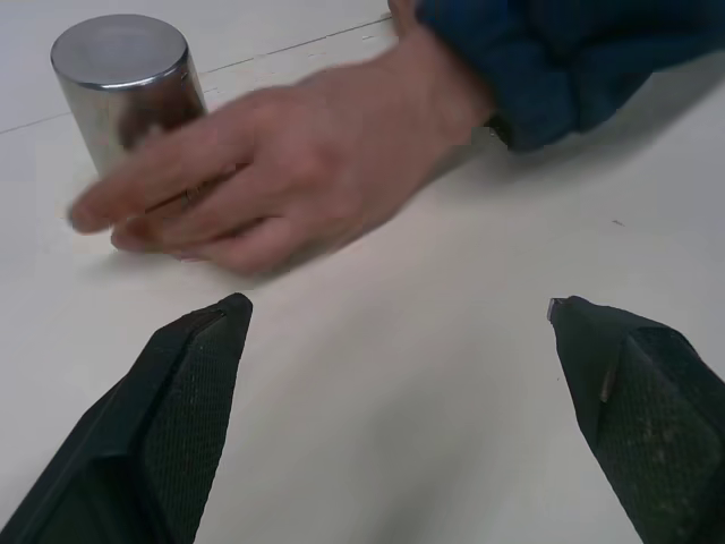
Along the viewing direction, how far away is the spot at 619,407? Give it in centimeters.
About 7.5 centimeters

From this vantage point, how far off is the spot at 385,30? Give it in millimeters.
About 332 millimeters

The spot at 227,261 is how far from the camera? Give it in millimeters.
About 197 millimeters

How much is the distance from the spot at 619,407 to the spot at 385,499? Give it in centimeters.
About 10.3 centimeters

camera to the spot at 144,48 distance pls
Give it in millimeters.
About 177 millimeters

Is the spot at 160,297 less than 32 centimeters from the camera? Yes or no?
Yes

